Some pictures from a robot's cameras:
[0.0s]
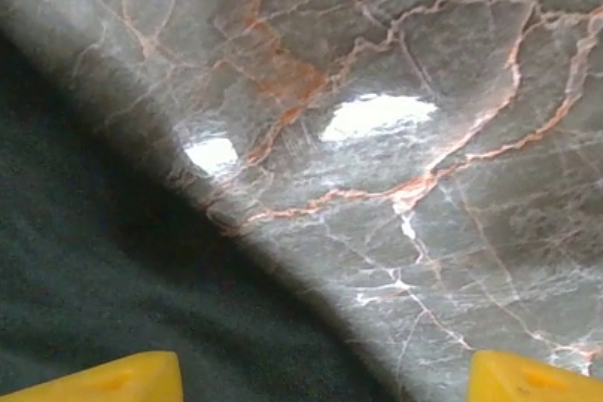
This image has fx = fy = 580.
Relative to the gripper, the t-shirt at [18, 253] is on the left.
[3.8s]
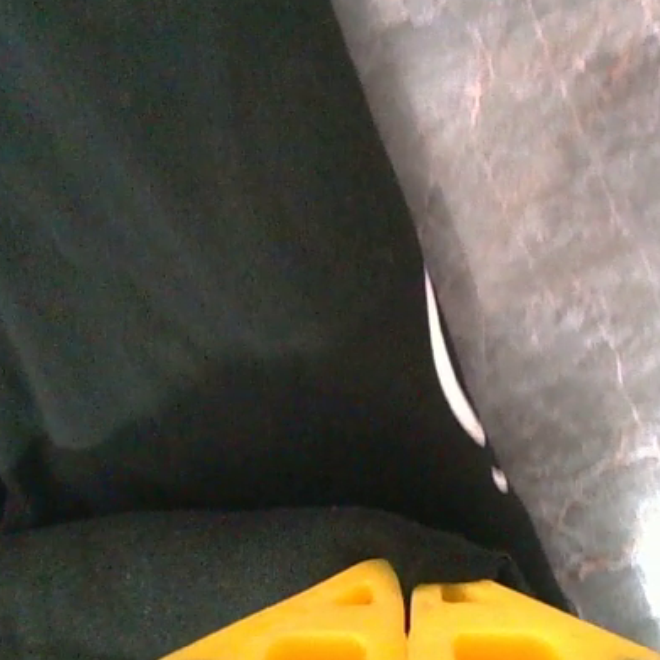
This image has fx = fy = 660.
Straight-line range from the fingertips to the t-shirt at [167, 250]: 0.083 m.
